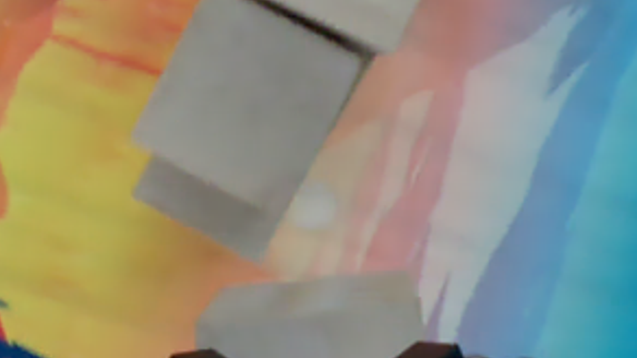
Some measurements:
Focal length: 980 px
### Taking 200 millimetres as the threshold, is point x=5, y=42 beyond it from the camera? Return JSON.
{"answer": true}

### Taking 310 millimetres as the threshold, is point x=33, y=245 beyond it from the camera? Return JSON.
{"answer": true}

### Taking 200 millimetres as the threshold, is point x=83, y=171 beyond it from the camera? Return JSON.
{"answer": true}

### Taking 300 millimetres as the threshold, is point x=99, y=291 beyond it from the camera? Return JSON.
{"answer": true}

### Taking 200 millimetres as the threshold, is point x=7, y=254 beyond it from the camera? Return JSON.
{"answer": true}

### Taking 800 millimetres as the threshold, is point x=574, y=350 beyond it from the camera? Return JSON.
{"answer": false}

